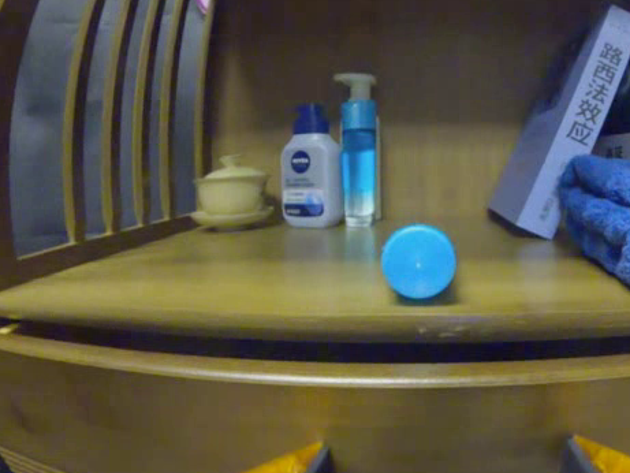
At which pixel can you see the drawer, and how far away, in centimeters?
(424, 414), 12.6 centimeters

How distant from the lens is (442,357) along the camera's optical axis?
16.8 cm

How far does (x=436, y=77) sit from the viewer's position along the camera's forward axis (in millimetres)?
483

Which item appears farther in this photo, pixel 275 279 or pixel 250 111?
pixel 250 111

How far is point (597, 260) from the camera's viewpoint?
220 millimetres

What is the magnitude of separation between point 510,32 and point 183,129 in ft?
1.347

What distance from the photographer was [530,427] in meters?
0.119

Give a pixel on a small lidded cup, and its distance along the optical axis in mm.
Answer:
[231, 189], 451 mm

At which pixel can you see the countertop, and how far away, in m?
(275, 290), 0.221 m

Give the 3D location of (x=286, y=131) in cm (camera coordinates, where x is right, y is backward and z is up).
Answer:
(-4.0, -53.3, 14.4)

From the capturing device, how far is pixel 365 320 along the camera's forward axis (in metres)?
0.174

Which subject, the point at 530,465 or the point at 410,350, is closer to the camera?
the point at 530,465

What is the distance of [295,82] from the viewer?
0.521m

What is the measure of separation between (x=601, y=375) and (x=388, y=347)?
0.084 meters

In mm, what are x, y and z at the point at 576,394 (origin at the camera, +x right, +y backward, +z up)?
(80, -115, -57)

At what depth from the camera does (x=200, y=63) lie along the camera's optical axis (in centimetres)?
51.8

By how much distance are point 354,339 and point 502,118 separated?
16.33 inches

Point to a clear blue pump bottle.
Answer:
(358, 153)

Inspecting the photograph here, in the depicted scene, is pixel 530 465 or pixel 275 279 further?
pixel 275 279

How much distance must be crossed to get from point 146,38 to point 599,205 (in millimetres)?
435

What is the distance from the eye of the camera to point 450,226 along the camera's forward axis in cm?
40.5

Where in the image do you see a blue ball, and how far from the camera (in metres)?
(418, 261), 0.185 metres
